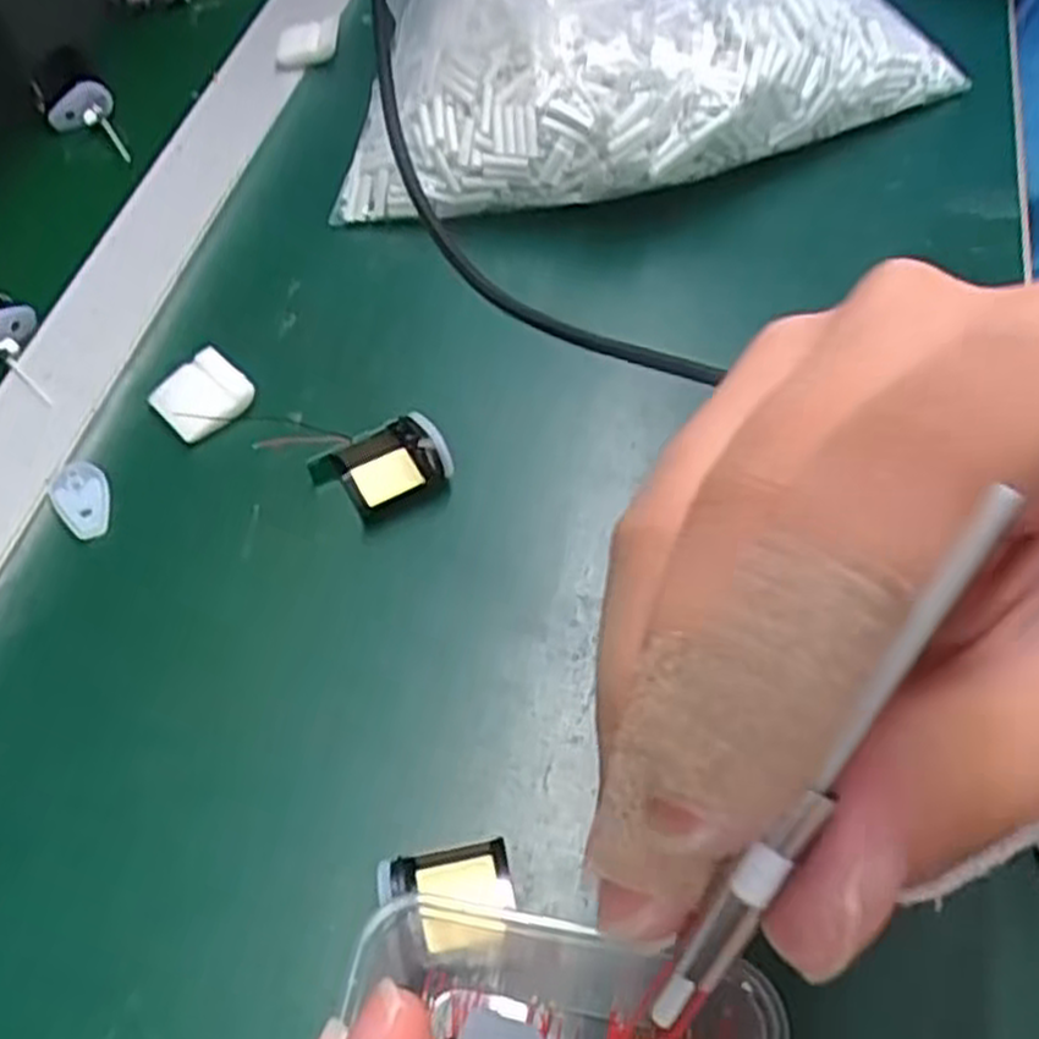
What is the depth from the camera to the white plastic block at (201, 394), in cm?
41.8
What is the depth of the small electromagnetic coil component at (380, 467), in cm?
39.0
